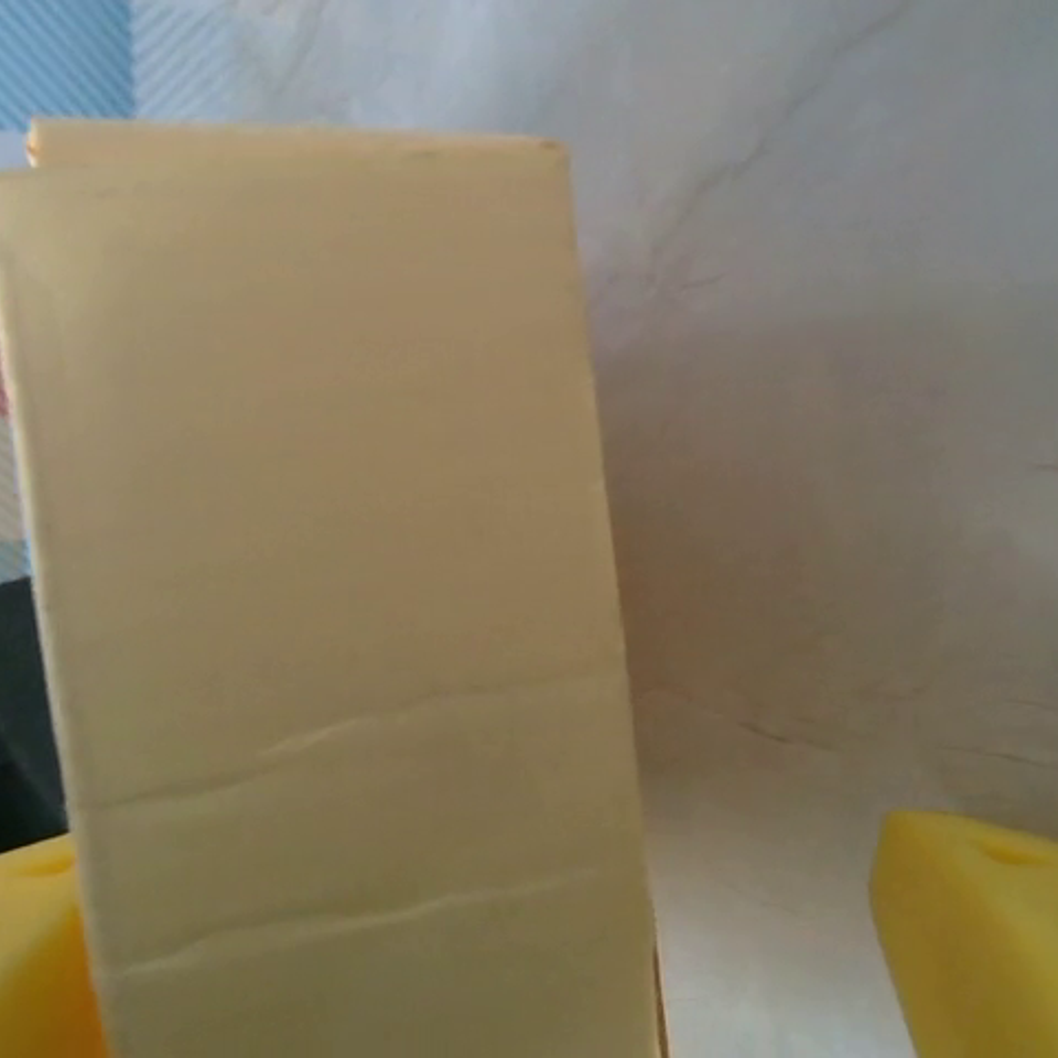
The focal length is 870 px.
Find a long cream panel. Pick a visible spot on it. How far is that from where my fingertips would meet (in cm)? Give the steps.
Where the fingertips would meet: pixel (528, 858), depth ≈ 9.3 cm
Long cream panel: pixel (305, 552), depth ≈ 6.2 cm
Forward = object depth − fingertip depth = 6.2 − 9.3 = -3.1 cm
Right of the fingertips ≈ -1.7 cm
Down from the fingertips ≈ -3.4 cm
Straight-line distance = √(forward² + right² + down²) = √((-3.1)² + (-1.7)² + (-3.4)²) = 4.9 cm
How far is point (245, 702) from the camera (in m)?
0.062
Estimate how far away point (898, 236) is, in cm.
10.1
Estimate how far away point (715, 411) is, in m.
0.129
